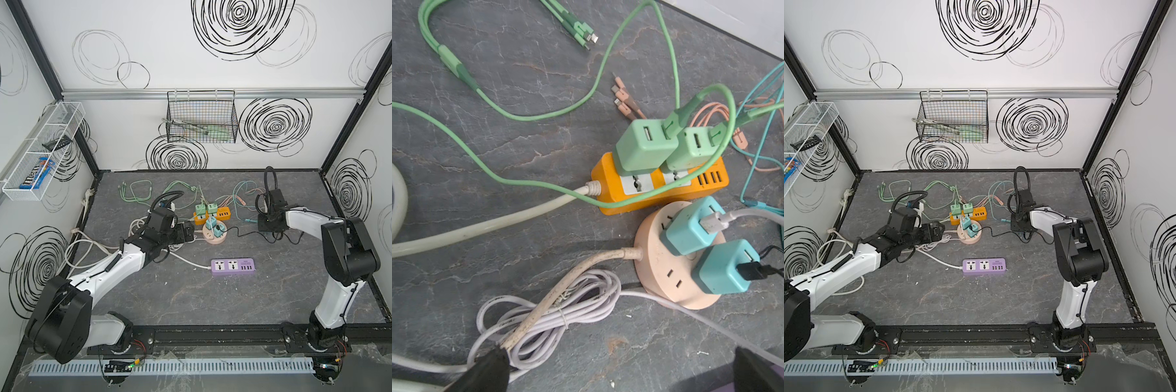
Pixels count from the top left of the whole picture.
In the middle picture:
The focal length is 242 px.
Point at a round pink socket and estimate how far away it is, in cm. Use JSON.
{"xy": [656, 266], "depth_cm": 21.8}
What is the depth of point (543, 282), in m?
0.203
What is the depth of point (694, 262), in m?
0.236
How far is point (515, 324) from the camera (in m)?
0.171
